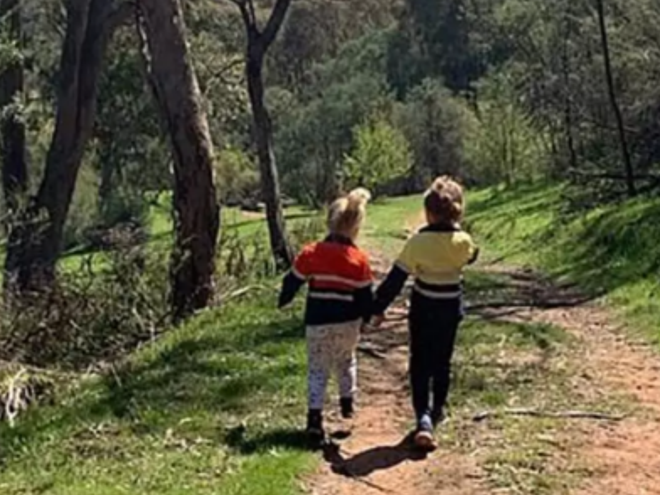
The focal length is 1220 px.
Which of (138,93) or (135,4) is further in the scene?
(138,93)

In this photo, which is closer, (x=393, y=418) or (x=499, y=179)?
(x=393, y=418)

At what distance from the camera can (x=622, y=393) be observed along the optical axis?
947cm

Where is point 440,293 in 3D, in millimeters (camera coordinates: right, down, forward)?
(711, 299, 7858)

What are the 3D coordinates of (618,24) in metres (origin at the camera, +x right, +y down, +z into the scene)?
(8.00, -6.18, 34.02)

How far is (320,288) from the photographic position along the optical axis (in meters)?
7.82

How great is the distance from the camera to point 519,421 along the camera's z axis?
8379mm

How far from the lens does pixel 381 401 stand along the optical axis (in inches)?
369

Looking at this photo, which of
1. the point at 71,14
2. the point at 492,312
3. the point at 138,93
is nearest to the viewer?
the point at 492,312

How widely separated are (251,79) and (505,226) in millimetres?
12579

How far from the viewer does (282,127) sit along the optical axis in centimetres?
7838

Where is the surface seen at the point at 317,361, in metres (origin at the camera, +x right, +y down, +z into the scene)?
(-0.08, 0.74, 7.87)

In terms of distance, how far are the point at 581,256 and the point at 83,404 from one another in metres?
12.9

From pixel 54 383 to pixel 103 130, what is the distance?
16.7 metres

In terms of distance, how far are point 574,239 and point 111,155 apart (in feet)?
40.9

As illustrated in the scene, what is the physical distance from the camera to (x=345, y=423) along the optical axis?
851 cm

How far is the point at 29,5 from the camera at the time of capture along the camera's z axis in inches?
988

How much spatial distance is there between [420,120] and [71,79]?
59.1 m

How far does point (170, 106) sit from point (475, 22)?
193 ft

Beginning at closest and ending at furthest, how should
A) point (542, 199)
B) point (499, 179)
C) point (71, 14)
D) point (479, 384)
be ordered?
1. point (479, 384)
2. point (71, 14)
3. point (542, 199)
4. point (499, 179)

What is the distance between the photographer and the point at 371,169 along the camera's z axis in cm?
6168

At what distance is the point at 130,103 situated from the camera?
2746 cm

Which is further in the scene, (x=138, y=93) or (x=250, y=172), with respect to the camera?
(x=250, y=172)
